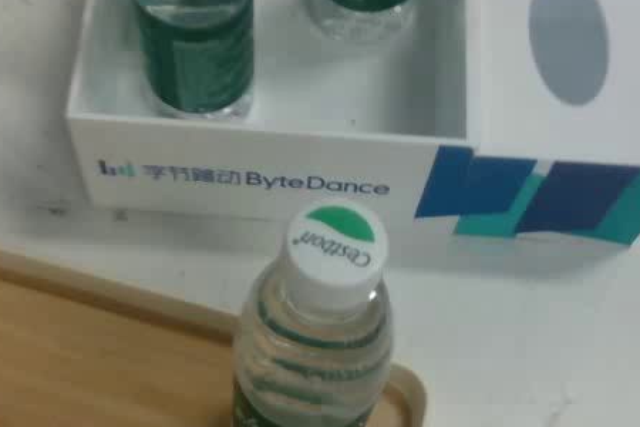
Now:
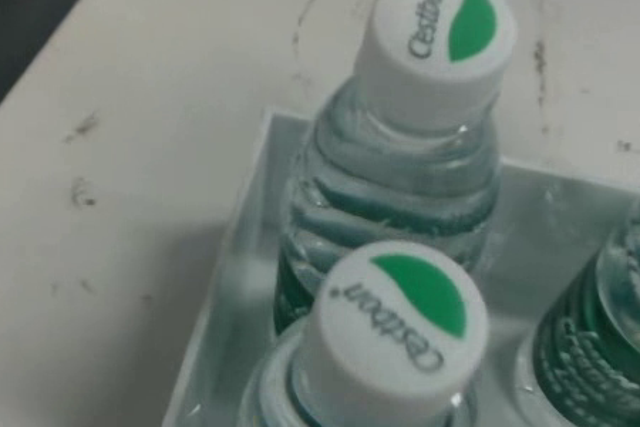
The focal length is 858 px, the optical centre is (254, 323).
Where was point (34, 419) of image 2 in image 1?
[9, 80]
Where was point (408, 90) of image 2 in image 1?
out of view
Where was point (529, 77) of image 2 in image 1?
out of view
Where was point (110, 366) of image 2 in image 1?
[53, 45]
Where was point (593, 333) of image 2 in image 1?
out of view
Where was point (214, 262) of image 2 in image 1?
out of view
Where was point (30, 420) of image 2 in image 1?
[6, 81]
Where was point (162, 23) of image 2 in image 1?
out of view
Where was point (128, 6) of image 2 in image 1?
out of view
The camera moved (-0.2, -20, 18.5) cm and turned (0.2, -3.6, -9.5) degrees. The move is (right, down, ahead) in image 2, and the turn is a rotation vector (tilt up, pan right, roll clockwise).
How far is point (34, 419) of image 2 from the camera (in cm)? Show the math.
Match in image 1: (9, 80)
Lens distortion: small
Without the rotation = (9, 80) rotated by (-0.2, 3.6, 9.5) degrees = (109, 55)
Shift in y = 55 − 419 = -364 px
Pixels from centre = 55 − 323 = -268 px
Depth = (focal length × move down − pixels from centre × move ahead) / shift = (858 × (-20) − (-268) × 18.5) / (-364) = (-17160 − (-4958)) / (-364) = -12202 / (-364) = 33.5 cm
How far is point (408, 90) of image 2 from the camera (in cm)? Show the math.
Match in image 1: out of view, so can't triangulate
Depth by eye ≈ 18.3 cm
